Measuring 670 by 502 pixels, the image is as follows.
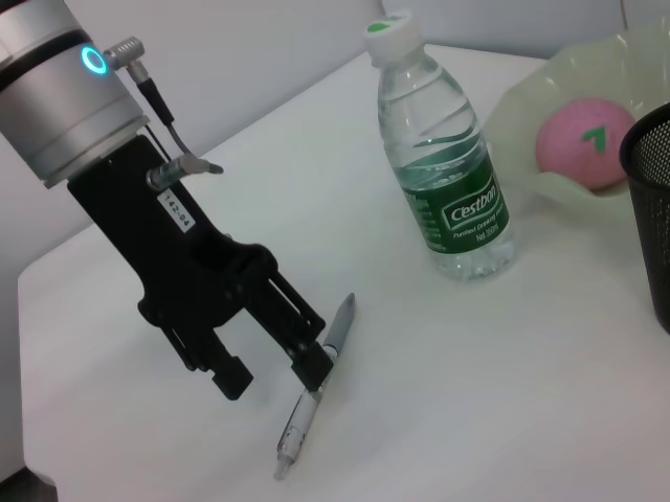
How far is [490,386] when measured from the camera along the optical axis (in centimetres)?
35.8

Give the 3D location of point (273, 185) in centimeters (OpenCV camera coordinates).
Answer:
(-7.4, -7.3, 69.0)

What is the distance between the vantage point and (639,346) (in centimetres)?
33.8

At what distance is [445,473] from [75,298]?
489 millimetres

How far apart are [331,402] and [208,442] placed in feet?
0.289

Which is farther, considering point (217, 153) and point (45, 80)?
point (217, 153)

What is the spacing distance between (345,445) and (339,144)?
40.5 cm

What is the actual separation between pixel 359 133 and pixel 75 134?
44.8 centimetres

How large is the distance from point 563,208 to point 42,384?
0.462 metres

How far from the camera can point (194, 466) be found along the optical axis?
40.7cm

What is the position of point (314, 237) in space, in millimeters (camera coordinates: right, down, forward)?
(-25, -13, 567)

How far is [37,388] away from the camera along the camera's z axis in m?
0.565

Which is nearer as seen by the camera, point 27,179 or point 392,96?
point 392,96

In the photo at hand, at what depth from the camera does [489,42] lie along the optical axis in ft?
2.384

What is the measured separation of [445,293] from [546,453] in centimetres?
14.5

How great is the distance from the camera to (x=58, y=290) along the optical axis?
0.711 metres

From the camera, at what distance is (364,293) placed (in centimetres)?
47.3

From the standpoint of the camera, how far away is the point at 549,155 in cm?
43.6

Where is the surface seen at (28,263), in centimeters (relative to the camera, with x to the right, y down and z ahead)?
(-40.3, 1.4, 82.4)

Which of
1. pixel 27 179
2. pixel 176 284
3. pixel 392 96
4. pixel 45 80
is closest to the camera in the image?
pixel 45 80

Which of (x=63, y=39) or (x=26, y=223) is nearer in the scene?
(x=63, y=39)

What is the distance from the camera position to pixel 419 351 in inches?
15.84

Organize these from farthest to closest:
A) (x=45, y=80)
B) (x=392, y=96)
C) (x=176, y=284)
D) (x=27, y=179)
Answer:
(x=27, y=179) > (x=392, y=96) > (x=176, y=284) > (x=45, y=80)
